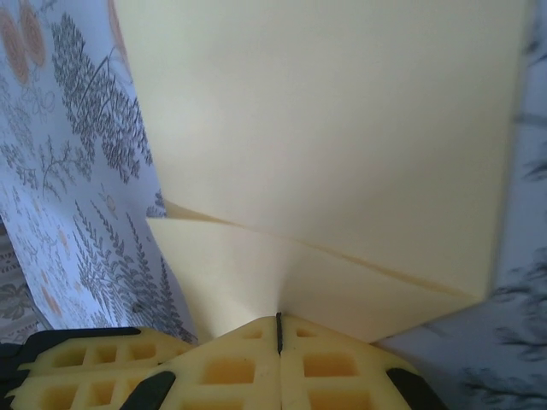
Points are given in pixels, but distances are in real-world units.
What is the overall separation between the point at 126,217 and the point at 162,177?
47mm

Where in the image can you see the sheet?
(342,129)

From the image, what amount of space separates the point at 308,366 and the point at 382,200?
3.8cm

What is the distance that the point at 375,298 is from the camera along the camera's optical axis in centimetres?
6.9

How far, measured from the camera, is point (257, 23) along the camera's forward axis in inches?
2.68

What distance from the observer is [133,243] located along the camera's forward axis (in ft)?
0.503

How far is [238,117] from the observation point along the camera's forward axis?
81 millimetres

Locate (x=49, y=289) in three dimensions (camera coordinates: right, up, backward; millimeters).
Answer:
(-256, -96, -373)

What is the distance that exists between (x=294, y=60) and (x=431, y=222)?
0.130ft

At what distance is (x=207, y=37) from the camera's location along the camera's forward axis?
79 millimetres

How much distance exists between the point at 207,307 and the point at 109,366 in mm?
40

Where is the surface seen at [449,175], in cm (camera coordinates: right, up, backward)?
(2.7, 0.5, -5.2)

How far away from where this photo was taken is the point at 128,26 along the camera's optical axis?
101mm

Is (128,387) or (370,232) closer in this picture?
(370,232)

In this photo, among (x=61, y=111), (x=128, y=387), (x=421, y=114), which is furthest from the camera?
(x=61, y=111)

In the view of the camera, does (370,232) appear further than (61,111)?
No

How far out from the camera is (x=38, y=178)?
0.793 feet

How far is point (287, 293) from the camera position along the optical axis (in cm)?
8.7
